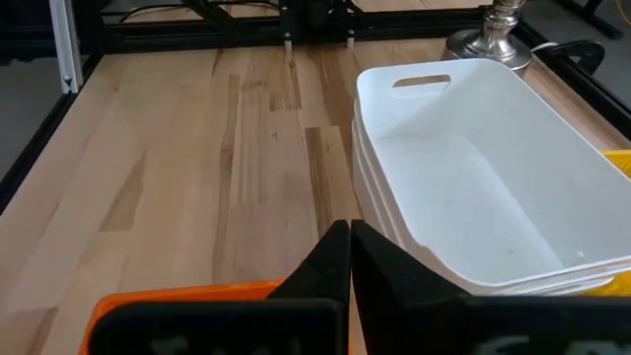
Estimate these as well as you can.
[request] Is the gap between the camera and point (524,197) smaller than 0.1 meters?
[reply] no
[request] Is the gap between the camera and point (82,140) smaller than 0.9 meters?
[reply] yes
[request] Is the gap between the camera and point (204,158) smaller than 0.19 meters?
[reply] no
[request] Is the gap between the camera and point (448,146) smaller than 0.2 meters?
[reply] no
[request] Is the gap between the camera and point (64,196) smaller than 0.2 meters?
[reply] no
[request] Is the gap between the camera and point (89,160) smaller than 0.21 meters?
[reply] no
